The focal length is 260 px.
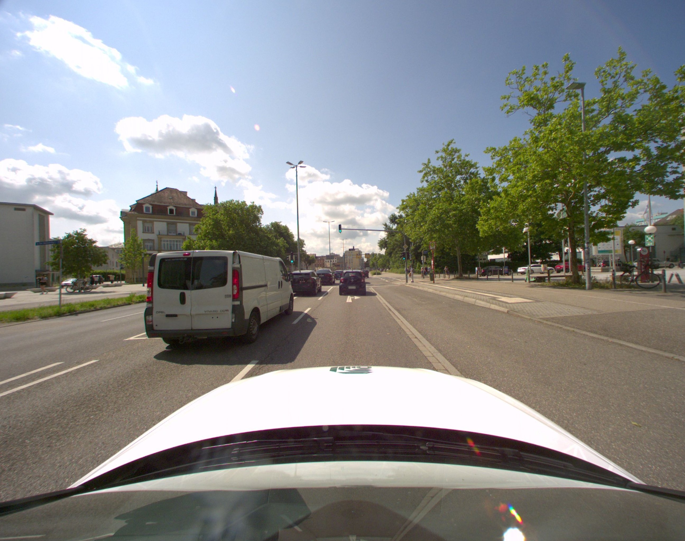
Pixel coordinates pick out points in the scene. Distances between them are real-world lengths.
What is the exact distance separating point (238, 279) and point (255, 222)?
50837 mm

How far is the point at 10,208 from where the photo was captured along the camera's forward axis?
127 feet

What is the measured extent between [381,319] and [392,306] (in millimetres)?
2740

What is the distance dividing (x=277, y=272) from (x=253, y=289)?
1.93 metres

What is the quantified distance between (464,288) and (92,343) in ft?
47.2

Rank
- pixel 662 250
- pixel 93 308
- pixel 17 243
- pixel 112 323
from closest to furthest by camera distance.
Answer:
pixel 112 323 → pixel 93 308 → pixel 17 243 → pixel 662 250

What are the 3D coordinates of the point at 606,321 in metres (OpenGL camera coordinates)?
(5.75, -1.15, -5.68)

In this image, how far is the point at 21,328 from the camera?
335 inches

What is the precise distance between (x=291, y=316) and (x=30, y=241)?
57073 mm

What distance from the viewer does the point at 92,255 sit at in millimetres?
24655

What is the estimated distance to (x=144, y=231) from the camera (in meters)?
61.6

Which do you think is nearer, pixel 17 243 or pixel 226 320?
pixel 226 320

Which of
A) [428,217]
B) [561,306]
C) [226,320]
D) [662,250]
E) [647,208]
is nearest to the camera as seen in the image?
[226,320]

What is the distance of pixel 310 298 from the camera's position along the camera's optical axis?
13372 millimetres

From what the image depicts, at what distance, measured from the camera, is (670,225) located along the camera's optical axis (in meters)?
56.8

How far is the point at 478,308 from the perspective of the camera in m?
8.46

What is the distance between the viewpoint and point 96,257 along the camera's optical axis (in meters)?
25.4

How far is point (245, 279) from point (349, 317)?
365cm

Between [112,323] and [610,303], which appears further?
[112,323]

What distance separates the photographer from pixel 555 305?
301 inches

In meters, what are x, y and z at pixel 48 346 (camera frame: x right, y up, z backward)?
(-6.58, -1.68, -5.64)

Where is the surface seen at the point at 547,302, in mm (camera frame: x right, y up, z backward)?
(6397, -1052, -8183)

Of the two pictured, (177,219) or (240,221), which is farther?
(177,219)
